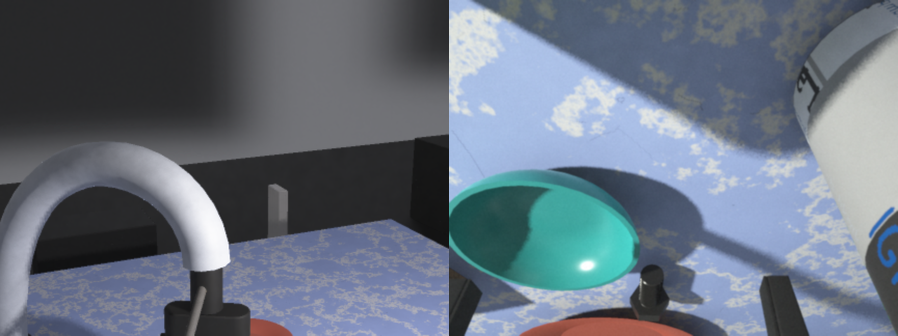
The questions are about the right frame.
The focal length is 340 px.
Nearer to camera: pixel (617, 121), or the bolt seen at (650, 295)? That would be pixel (617, 121).
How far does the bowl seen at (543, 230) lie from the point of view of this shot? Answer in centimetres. Depth: 20.4 centimetres.
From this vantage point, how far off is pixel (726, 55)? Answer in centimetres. 13.3 centimetres, roughly.
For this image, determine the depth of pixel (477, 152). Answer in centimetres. Looks like 16.6 centimetres.
